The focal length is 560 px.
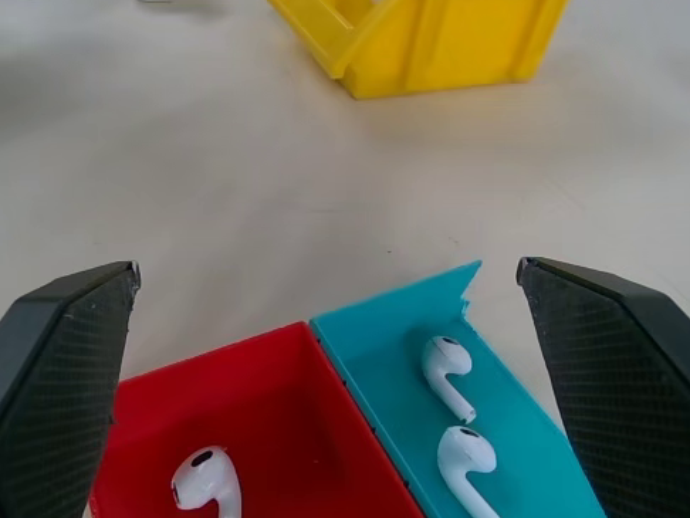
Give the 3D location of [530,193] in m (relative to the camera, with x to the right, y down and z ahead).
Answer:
(0.112, -0.040, 0.348)

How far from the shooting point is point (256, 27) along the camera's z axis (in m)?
0.459

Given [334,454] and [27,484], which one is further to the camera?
[334,454]

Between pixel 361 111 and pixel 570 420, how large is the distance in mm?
333

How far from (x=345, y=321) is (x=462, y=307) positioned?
0.065 m

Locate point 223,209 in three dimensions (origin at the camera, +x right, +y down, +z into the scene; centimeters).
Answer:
(-6.5, -2.7, 29.5)

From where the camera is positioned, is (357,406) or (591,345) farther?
(357,406)

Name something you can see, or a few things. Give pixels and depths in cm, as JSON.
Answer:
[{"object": "earbuds", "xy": [209, 493], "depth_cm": 17.9}]

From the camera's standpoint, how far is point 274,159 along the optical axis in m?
0.337

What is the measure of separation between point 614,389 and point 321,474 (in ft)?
0.470

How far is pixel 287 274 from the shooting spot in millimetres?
269

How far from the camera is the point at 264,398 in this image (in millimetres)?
215

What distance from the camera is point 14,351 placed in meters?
0.063

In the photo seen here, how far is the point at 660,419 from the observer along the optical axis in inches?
2.69

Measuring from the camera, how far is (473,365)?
24.1 cm

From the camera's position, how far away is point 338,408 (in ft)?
0.629

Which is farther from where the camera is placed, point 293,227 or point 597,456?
point 293,227

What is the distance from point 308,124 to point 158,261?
0.159 meters
